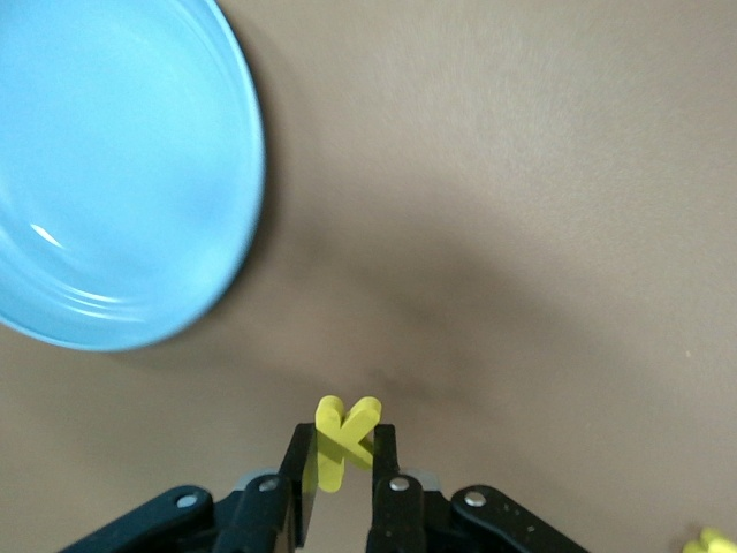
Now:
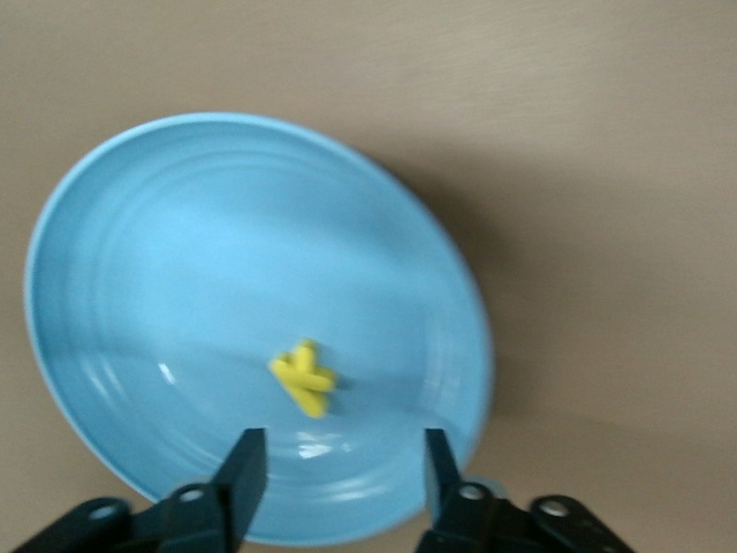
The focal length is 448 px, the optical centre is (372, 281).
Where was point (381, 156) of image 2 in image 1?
[240, 21]
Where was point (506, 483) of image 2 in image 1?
[273, 357]
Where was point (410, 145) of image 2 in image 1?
[265, 19]
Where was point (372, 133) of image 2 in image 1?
out of view
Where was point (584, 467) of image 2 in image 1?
[339, 358]
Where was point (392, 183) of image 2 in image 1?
[226, 28]
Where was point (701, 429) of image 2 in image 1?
[437, 346]
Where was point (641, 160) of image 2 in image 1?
[435, 90]
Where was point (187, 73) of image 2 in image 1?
out of view
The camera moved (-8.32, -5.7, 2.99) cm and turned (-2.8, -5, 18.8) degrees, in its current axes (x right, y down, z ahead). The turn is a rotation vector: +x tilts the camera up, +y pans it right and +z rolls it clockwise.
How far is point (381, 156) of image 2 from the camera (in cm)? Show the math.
Same point in image 1: (240, 21)
Lens distortion: small
Corrected for the turn = (240, 21) rotated by (2.8, 5, -18.8) degrees = (199, 50)
Shift in x = 199 - 381 = -182 px
Pixels from centre = 199 - 372 = -173 px
Depth = (focal length * move right - pixels from centre * move ahead) / shift = (448 * (-8.32) - (-173) * 2.99) / (-182) = (-3727.36 - (-517.27)) / (-182) = -3210.09 / (-182) = 17.6 cm
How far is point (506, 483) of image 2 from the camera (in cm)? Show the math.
Same point in image 1: (273, 357)
Lens distortion: small
Corrected for the turn = (273, 357) rotated by (2.8, 5, -18.8) degrees = (339, 355)
Shift in x = 339 - 506 = -167 px
Pixels from centre = 339 - 372 = -33 px
Depth = (focal length * move right - pixels from centre * move ahead) / shift = (448 * (-8.32) - (-33) * 2.99) / (-167) = (-3727.36 - (-98.67)) / (-167) = -3628.69 / (-167) = 21.7 cm
